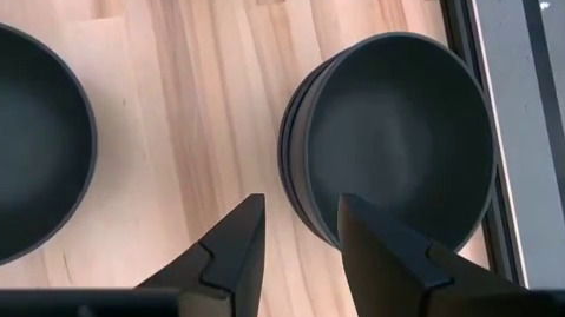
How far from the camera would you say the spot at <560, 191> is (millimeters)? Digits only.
1496
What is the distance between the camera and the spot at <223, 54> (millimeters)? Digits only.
327
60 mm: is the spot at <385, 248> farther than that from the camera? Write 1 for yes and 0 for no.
1
